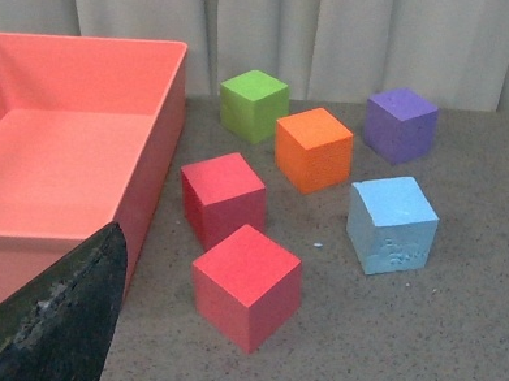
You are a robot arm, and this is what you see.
Q: In the camera's view, which way, right or left, should the smooth block near [246, 280] be pushed to move it toward the gripper?
A: Right
Q: If fog creeps into the image from the bottom edge, which of the red cube near [223, 193] or the smooth block near [246, 280] is swallowed first?
A: The smooth block
Q: When the gripper slides sideways to push the red cube near [223, 193], which side of the gripper trails, right or left, from the camera's view?
A: Right
Q: Picture a shutter sliding up over the image from the bottom. Which gets covered first: the red cube near [223, 193] or the smooth block near [246, 280]?
A: The smooth block
